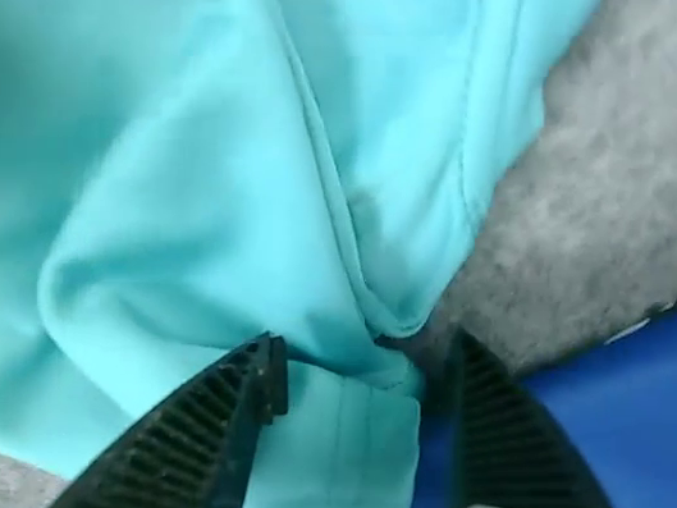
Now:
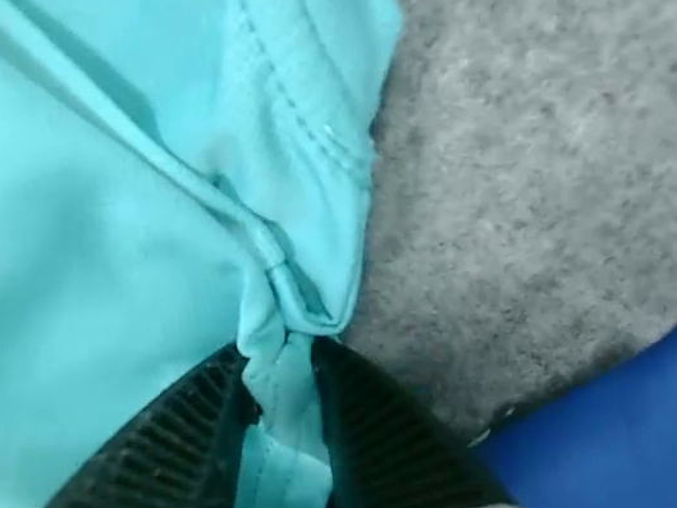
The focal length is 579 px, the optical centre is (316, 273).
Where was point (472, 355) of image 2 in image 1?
[640, 257]
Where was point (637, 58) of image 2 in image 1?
out of view
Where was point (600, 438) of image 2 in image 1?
out of view
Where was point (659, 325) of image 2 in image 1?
out of view
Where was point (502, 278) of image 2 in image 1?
out of view
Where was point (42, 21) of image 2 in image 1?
out of view
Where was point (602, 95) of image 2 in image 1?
out of view
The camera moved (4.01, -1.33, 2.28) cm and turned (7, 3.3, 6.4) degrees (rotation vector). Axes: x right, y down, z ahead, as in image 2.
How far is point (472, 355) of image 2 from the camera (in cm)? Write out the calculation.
Match in image 1: (640, 257)
Lens distortion: small
Corrected for the turn = (640, 257) rotated by (-7, -3.3, -6.4) degrees = (598, 294)
Disparity in x = 598 - 472 = 126 px
Pixels from centre = 598 - 316 = 282 px
Depth = (focal length · move right - pixels from centre · move ahead) / disparity = (579 · 4.01 - 282 · 2.28) / 126 = (2321.79 - 642.96) / 126 = 1678.83 / 126 = 13.3 cm
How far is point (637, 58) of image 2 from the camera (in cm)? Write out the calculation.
Match in image 1: out of view, so can't triangulate
Depth ≈ 11.1 cm
